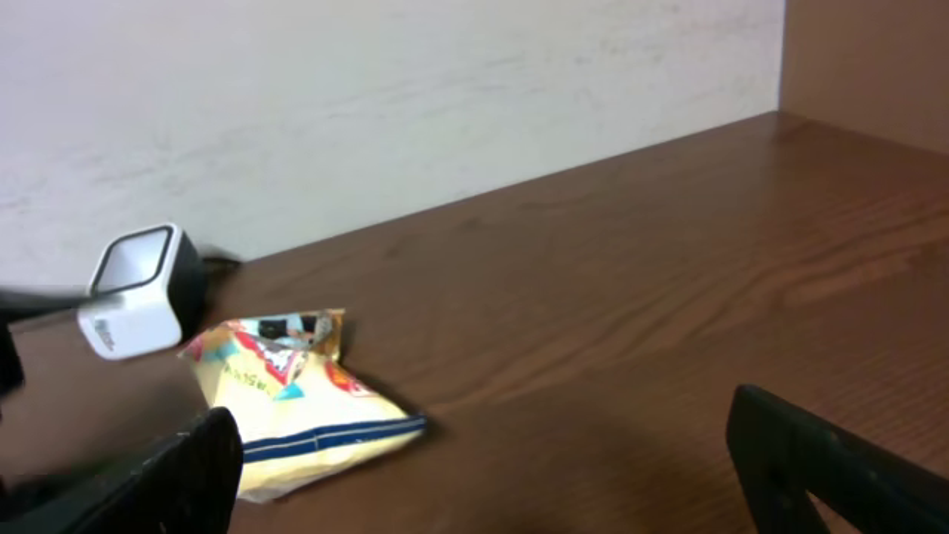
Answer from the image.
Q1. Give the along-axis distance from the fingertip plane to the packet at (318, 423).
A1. 136 mm

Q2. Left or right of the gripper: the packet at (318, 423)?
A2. left

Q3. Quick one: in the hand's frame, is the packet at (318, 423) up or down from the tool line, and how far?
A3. down 122 mm

